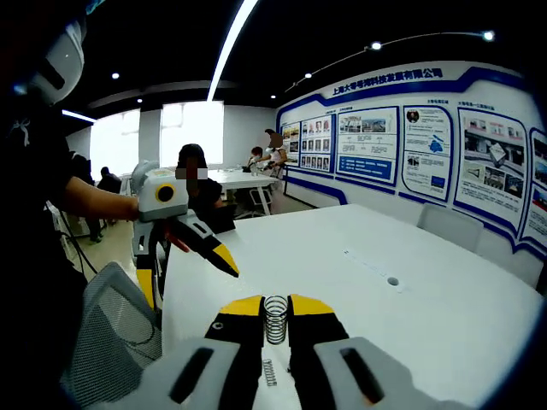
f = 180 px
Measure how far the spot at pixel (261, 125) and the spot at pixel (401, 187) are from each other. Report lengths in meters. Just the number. 4.07
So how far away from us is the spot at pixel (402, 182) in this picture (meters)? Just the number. 1.81
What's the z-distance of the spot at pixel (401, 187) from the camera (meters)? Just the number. 1.84
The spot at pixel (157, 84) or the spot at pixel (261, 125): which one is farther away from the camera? spot at pixel (261, 125)
